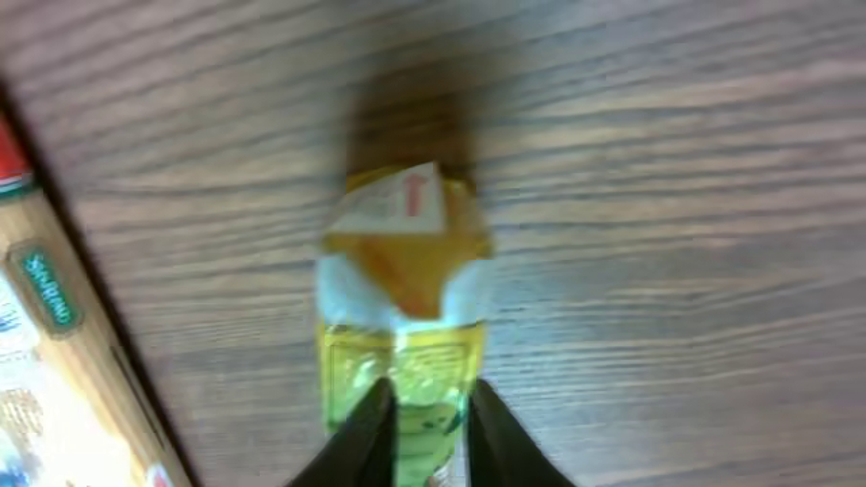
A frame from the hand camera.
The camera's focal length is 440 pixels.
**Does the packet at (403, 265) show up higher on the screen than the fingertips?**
yes

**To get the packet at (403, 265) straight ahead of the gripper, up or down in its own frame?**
up

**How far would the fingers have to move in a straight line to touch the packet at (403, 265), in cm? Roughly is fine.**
~3 cm

